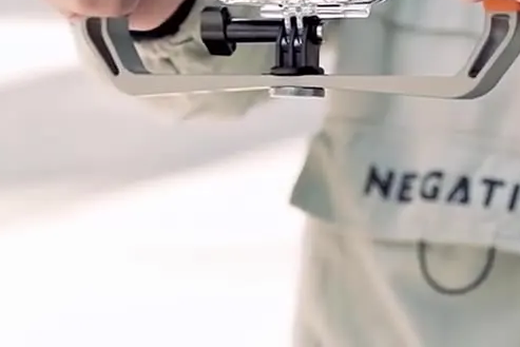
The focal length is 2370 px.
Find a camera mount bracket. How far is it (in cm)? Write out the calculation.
Position in the image: (300, 31)
Edges: (73, 27), (518, 2)
Span in pixels = sqrt((518 - 73)^2 + (27 - 2)^2) = 446 px
Physical span: about 21.8 cm
Depth = focal length * physical span / span in pixels = 2370 * 21.8 / 446 = 115.8 cm
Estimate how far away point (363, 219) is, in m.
1.418
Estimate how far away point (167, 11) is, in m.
1.309
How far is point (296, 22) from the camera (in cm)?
115.7
